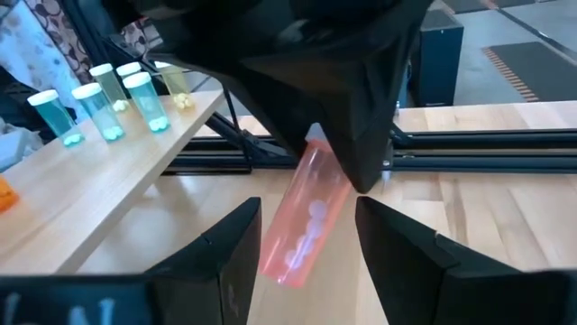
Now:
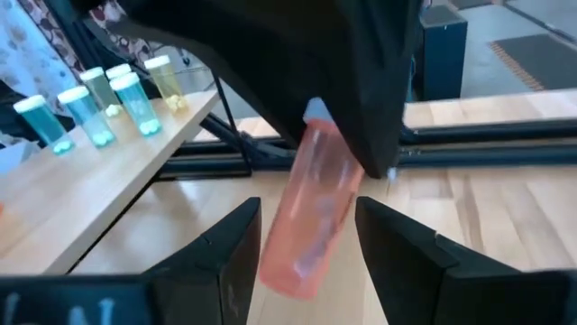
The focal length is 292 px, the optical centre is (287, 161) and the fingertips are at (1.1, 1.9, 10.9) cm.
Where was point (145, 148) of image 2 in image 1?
[154, 145]
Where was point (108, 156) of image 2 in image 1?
[118, 151]
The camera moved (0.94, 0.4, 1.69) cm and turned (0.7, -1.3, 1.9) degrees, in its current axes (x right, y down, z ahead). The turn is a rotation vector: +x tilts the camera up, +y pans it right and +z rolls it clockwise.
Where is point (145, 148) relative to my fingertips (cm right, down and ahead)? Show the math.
Same point in image 1: (154, 145)
Lens distortion: small
Corrected for the turn = (154, 145) rotated by (-0.7, 1.3, -1.9) degrees = (162, 153)
Disparity in x = 162 - 145 = 17 px
Pixels from centre = 162 - 287 = -125 px
Depth = (focal length * move right - pixels from centre * move ahead) / disparity = (292 * 0.94 - (-125) * 1.69) / 17 = (274.48 - (-211.25)) / 17 = 485.73 / 17 = 28.6 cm
Right of the camera = (x - centre x) * depth / focal length = (145 - 287) * 28.6 / 292 = -13.9 cm
Down from the camera = (y - centre y) * depth / focal length = (148 - 161) * 28.6 / 292 = -1.3 cm
From the fingertips = (right, down, depth) - fingertips = (-13.9, -1.3, 28.6) - (1.1, 1.9, 10.9) = (-15.0, -3.2, 17.7) cm
Between the fingers? no
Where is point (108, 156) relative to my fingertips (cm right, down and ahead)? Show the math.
Same point in image 1: (118, 151)
Lens distortion: small
Corrected for the turn = (118, 151) rotated by (-0.7, 1.3, -1.9) degrees = (127, 160)
Disparity in x = 127 - 108 = 19 px
Pixels from centre = 127 - 287 = -160 px
Depth = (focal length * move right - pixels from centre * move ahead) / disparity = (292 * 0.94 - (-160) * 1.69) / 19 = (274.48 - (-270.4)) / 19 = 544.88 / 19 = 28.7 cm
Right of the camera: about -17.8 cm
Down from the camera: about -0.5 cm
From the fingertips = (right, down, depth) - fingertips = (-17.8, -0.5, 28.7) - (1.1, 1.9, 10.9) = (-18.9, -2.4, 17.8) cm
Between the fingers? no
